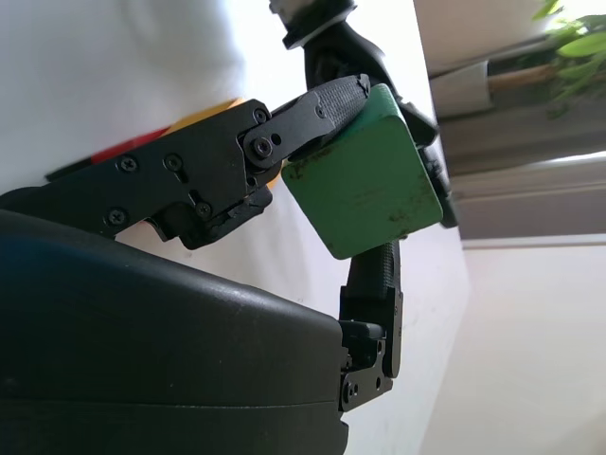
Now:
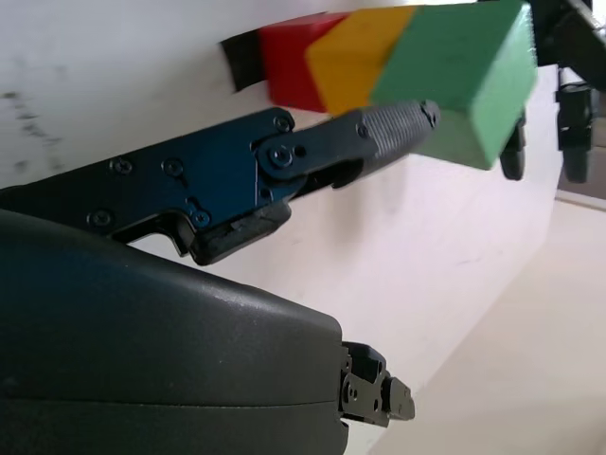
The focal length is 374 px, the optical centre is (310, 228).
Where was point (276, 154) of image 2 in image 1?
moved
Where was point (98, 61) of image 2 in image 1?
out of view
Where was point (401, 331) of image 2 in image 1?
[356, 435]
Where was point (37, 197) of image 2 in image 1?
on the gripper
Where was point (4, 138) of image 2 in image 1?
out of view
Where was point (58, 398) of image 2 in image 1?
on the gripper
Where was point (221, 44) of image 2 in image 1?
[50, 177]
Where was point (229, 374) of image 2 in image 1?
on the gripper
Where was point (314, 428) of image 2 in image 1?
on the gripper
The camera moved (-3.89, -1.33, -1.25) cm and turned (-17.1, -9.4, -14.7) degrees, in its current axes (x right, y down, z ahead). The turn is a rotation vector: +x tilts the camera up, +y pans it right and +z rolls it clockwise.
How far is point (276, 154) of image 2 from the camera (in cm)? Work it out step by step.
Match in image 1: it moved, so can't triangulate
Depth by eye: about 8.7 cm
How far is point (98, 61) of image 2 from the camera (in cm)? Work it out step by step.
Match in image 1: out of view, so can't triangulate
Depth by eye: about 17.8 cm
